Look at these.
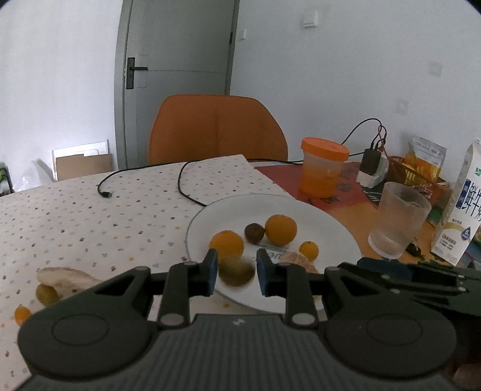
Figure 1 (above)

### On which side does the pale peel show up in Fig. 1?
left

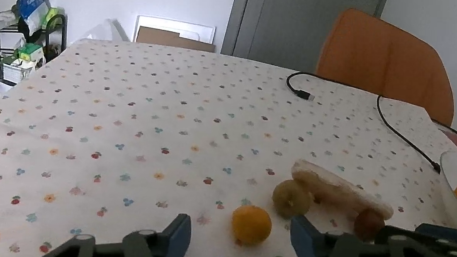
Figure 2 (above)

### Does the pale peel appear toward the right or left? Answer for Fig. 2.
right

